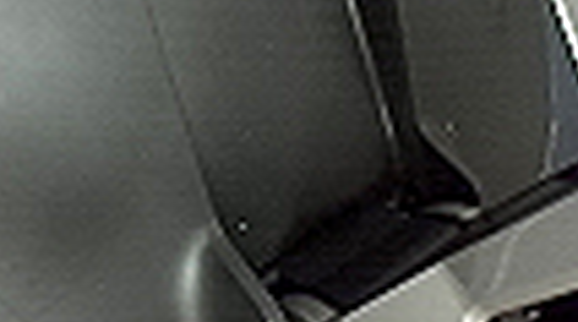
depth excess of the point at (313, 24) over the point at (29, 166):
0.142 m
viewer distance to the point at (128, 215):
0.257 m
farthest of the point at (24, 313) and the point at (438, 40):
The point at (438, 40)
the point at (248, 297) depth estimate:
0.268 m
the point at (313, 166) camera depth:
0.366 m
